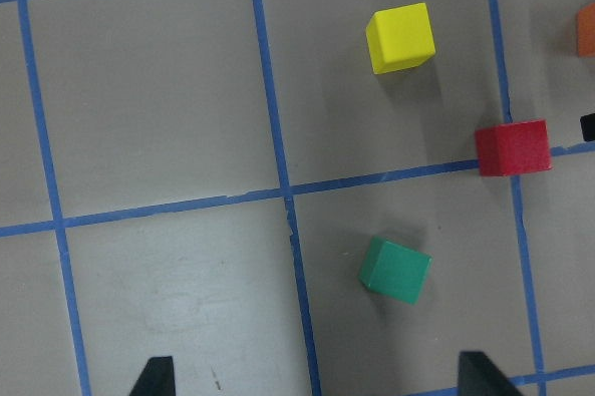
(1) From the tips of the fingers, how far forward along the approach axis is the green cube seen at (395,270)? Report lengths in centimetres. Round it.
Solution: Approx. 28cm.
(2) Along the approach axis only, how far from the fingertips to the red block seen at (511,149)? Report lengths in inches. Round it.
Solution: Approx. 12in.
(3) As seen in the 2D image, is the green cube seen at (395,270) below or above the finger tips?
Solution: Above.
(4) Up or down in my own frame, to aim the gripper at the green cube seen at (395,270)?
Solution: Down.
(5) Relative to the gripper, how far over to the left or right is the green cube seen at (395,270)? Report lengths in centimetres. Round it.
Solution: 10cm to the right.
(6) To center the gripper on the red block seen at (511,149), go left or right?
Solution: Right.
